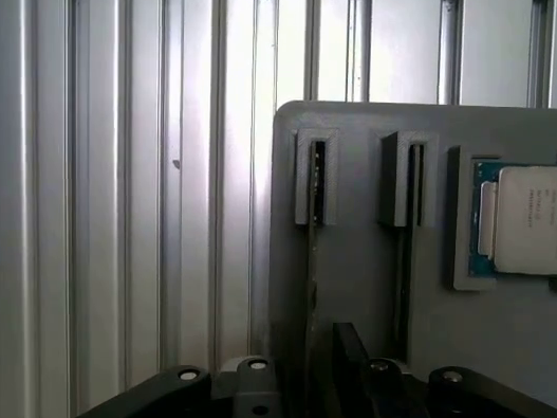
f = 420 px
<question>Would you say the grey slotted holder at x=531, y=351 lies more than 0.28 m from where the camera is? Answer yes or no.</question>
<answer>no</answer>
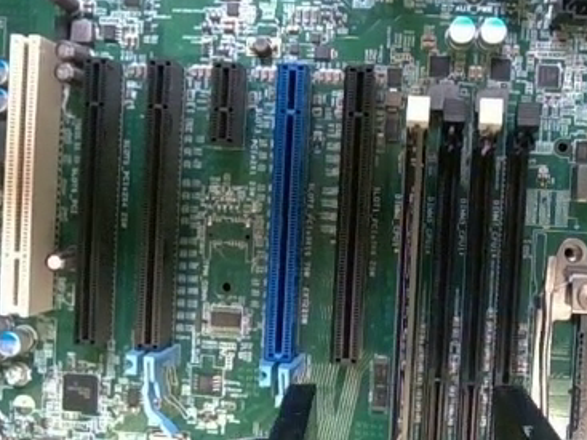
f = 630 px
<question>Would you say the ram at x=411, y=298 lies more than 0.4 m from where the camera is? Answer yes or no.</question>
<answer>no</answer>
